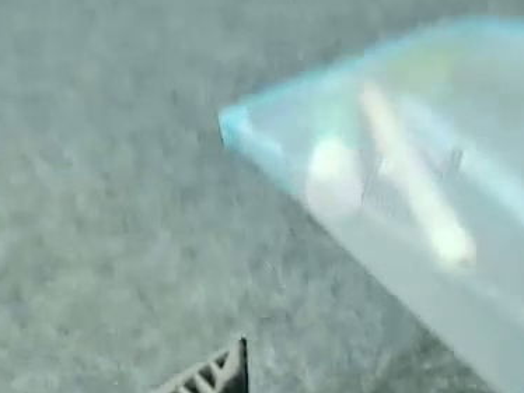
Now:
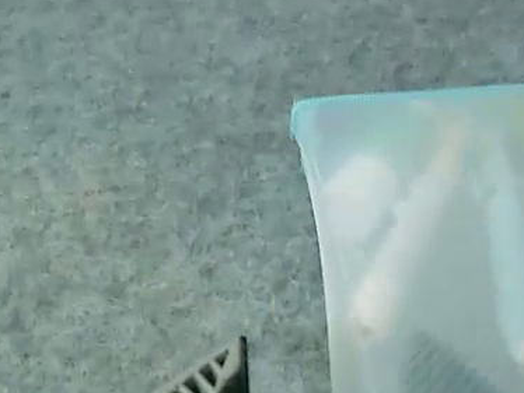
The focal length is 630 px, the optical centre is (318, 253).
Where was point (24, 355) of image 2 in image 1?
[23, 324]
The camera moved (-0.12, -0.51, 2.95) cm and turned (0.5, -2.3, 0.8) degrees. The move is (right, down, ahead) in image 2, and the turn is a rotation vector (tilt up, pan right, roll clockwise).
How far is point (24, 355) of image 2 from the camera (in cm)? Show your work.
Same point in image 1: (23, 324)
Lens distortion: small
With the camera's turn undone = (23, 324) rotated by (-0.5, 2.3, -0.8) degrees = (54, 332)
Disparity in x = 54 − 24 = 30 px
Pixels from centre = 54 − 318 = -264 px
Depth = (focal length × move right − pixels from centre × move ahead) ÷ disparity = (630 × (-0.12) − (-264) × 2.95) ÷ 30 = (-75.6 − (-778.8)) ÷ 30 = 703.2 ÷ 30 = 23.4 cm
